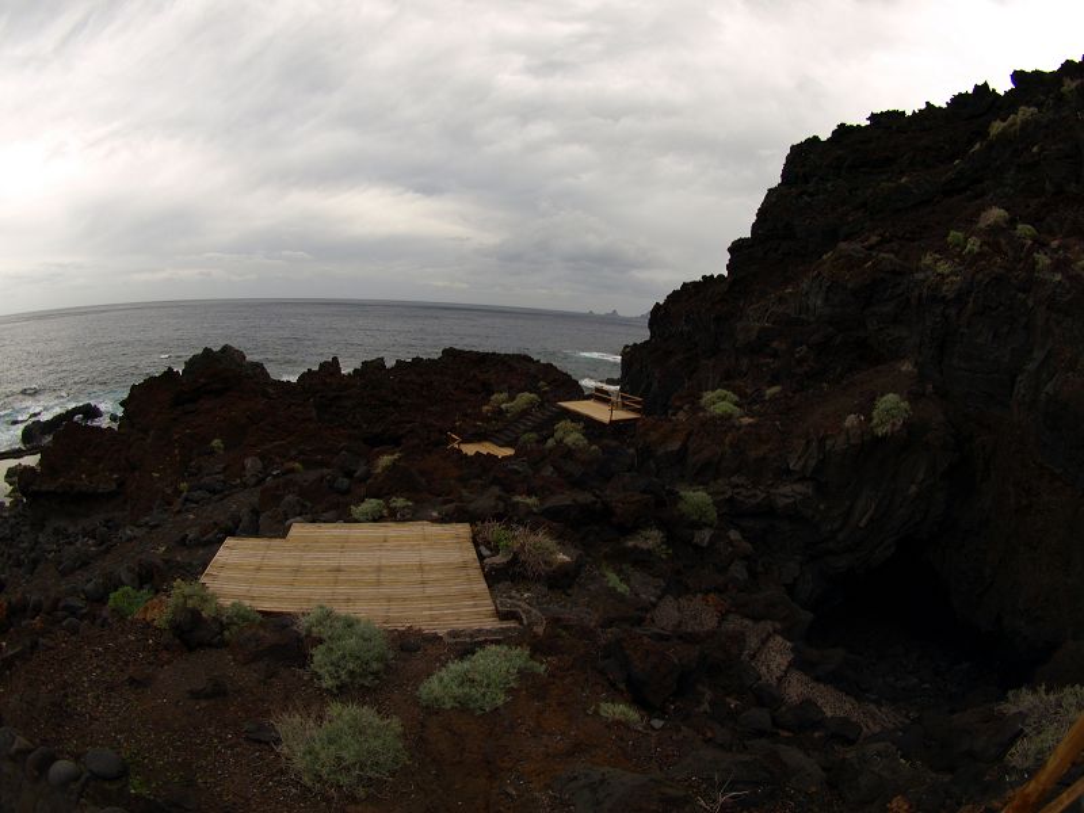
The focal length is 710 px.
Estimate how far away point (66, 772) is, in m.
6.05
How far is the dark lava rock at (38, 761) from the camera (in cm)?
620.7
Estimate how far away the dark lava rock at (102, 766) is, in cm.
615.2
